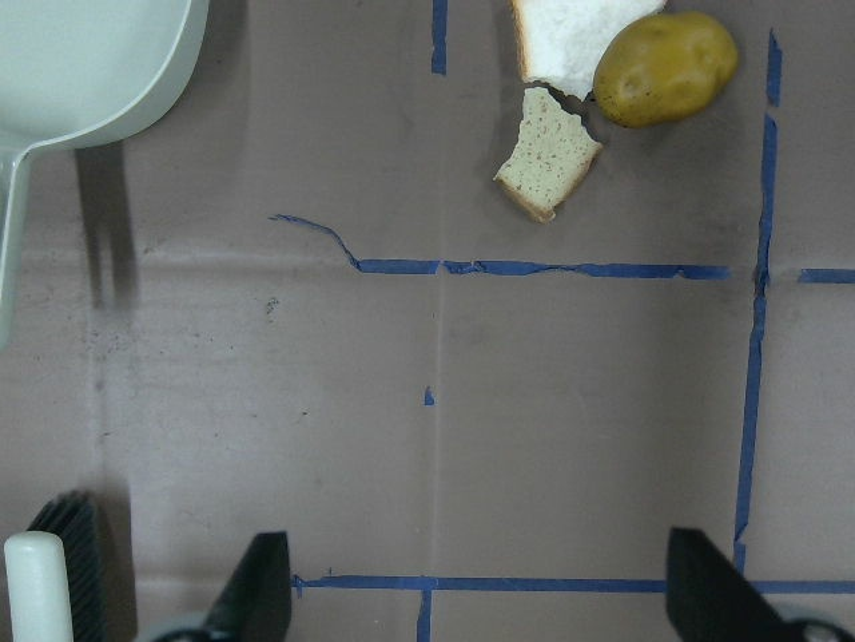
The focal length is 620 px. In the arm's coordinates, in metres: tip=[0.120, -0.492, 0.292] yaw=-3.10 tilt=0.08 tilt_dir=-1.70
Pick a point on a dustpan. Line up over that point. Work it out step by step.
Dustpan: at (94, 70)
Where the gripper would land: (443, 386)
Error right in the picture ≈ -0.238 m
Error up in the picture ≈ 0.229 m
Picture right, in the arm's axes = (cos(yaw), sin(yaw)) = (cos(-3.10), sin(-3.10)) = (-0.999, -0.042)
Picture up, in the arm's axes = (-sin(yaw), cos(yaw)) = (0.042, -0.999)
Move = error right · picture right + error up · picture up = -0.238 · (-0.999, -0.042) + 0.229 · (0.042, -0.999) = (0.247, -0.219) m
Target = tip + move = (0.120, -0.492) + (0.247, -0.219) = (0.367, -0.711) m
Length of the move = √(0.247² + (-0.219)²) = 0.330 m
Lined up before the move (within 0.02 m)? 0.330 ≥ 0.02, so no
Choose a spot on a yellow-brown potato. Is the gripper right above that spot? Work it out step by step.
Yellow-brown potato: at (669, 63)
Where the gripper would land: (443, 386)
Error right in the picture ≈ 0.144 m
Error up in the picture ≈ 0.206 m
Picture right, in the arm's axes = (cos(yaw), sin(yaw)) = (cos(-3.10), sin(-3.10)) = (-0.999, -0.042)
Picture up, in the arm's axes = (-sin(yaw), cos(yaw)) = (0.042, -0.999)
Move = error right · picture right + error up · picture up = 0.144 · (-0.999, -0.042) + 0.206 · (0.042, -0.999) = (-0.135, -0.212) m
Target = tip + move = (0.120, -0.492) + (-0.135, -0.212) = (-0.015, -0.704) m
Length of the move = √((-0.135)² + (-0.212)²) = 0.251 m
Lined up (within 0.02 m)? 0.251 ≥ 0.02, so no
